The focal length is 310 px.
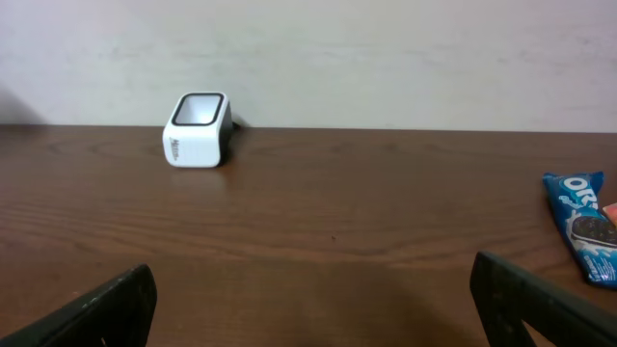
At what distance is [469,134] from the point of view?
0.576 meters

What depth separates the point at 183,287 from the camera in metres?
0.298

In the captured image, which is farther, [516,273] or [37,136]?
[37,136]

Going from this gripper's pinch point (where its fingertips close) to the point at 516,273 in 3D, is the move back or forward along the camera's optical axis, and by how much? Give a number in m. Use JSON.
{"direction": "back", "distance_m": 0.018}

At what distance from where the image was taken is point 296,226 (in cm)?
37.0

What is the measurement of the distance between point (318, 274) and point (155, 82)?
0.494 m

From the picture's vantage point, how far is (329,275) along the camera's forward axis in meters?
0.307

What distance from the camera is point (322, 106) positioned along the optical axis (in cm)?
58.7

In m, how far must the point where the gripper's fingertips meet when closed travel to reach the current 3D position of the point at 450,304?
0.236

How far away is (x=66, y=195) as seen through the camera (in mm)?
436

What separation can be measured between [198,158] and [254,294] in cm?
26.0

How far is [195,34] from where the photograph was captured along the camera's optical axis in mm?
539

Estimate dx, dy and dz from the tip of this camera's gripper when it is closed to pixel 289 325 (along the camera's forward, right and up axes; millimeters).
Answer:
(168, -13, -94)

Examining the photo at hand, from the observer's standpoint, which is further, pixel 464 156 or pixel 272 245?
pixel 464 156

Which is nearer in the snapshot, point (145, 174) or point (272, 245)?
point (272, 245)

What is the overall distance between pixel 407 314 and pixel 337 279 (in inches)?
2.72

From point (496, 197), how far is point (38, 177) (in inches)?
26.30

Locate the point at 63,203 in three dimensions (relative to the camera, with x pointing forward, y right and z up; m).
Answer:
(0.418, -0.327, -0.043)

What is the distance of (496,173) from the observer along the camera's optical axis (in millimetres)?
458

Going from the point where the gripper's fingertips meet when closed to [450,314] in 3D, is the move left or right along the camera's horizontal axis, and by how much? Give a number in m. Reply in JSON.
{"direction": "right", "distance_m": 0.124}

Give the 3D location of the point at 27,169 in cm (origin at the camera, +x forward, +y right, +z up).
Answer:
(50.2, -45.1, 0.5)

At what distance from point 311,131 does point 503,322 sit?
53.9 cm

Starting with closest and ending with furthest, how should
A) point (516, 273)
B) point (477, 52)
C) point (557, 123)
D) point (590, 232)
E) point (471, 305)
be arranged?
point (516, 273) < point (471, 305) < point (590, 232) < point (477, 52) < point (557, 123)

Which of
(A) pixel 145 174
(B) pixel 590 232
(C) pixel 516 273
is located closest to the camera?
(C) pixel 516 273

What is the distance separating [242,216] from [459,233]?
0.255 m

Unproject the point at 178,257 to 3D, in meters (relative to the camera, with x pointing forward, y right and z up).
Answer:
(0.331, -0.135, -0.091)

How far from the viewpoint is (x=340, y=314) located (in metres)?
0.270
